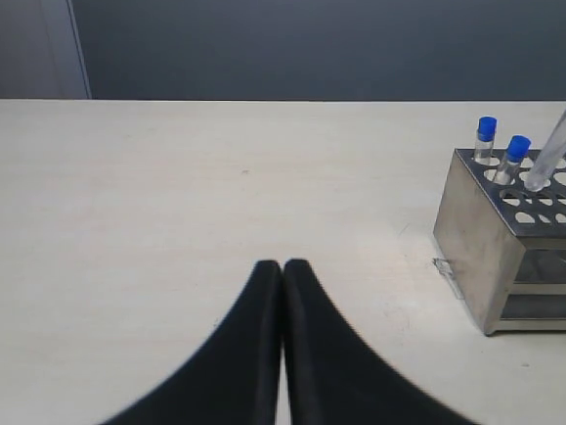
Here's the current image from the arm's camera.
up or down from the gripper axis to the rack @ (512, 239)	down
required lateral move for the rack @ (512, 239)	right
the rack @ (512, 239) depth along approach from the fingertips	7 in
